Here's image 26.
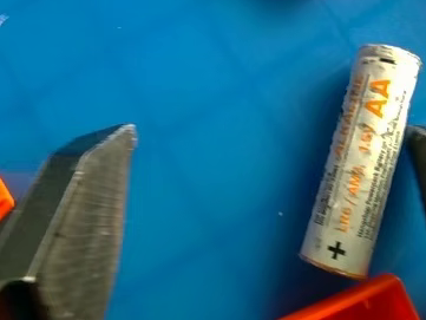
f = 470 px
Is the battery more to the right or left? right
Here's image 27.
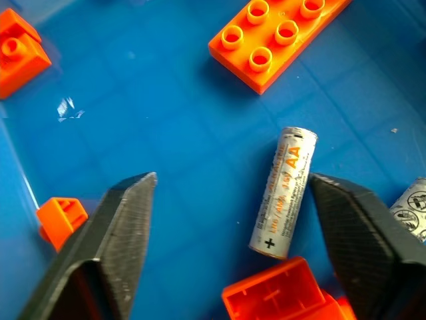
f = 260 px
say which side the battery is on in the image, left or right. right
